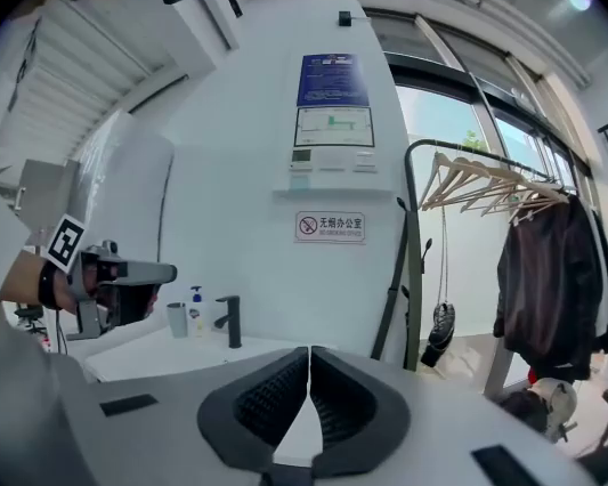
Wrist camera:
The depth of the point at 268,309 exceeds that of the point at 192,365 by 21.8 centimeters.
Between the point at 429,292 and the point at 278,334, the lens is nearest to the point at 278,334.
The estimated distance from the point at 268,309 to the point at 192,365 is 31.6 centimeters.
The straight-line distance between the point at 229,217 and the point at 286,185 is 26.8 centimeters.
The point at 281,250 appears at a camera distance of 62.5 centimeters.
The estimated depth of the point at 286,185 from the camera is 60.4 centimeters.
